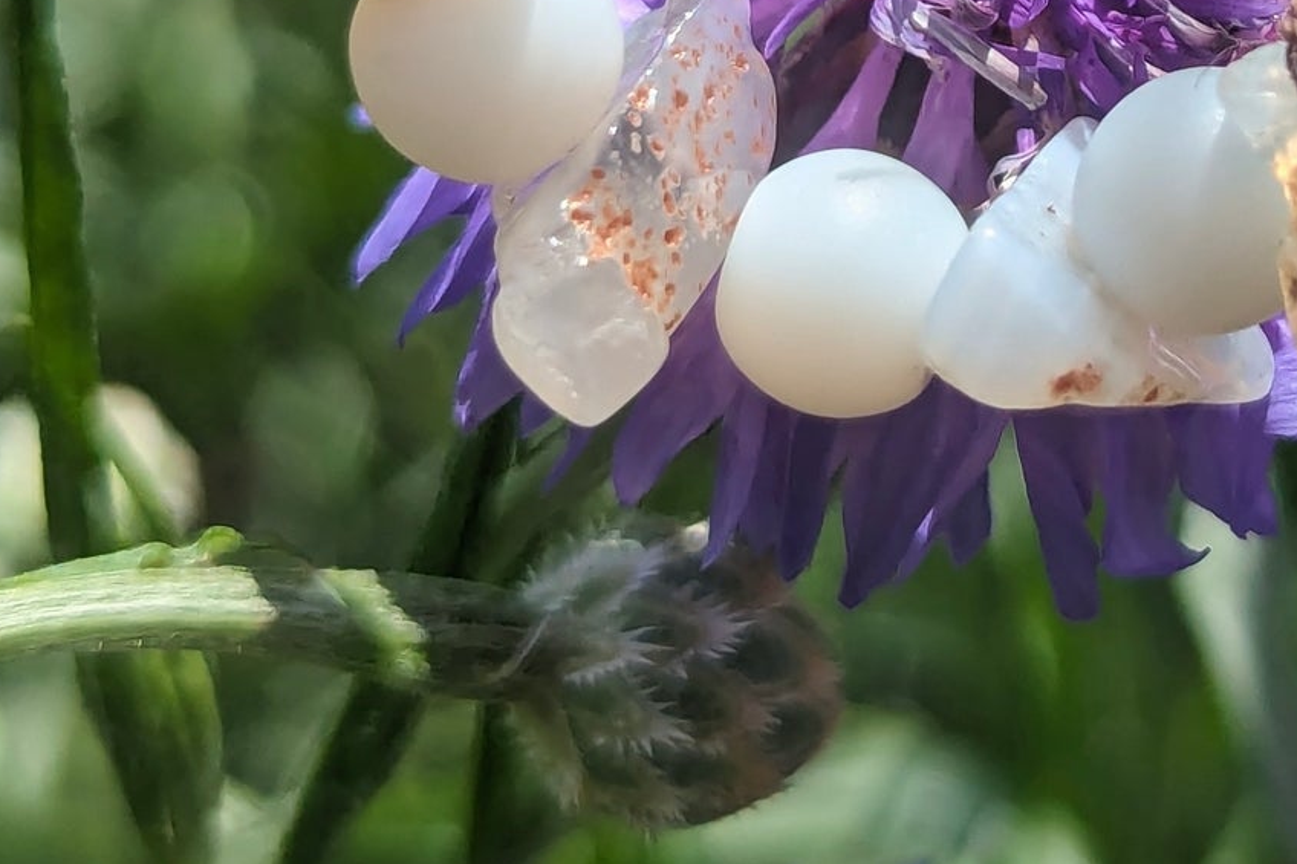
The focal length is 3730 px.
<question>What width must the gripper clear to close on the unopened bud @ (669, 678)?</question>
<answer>about 1.0 cm</answer>
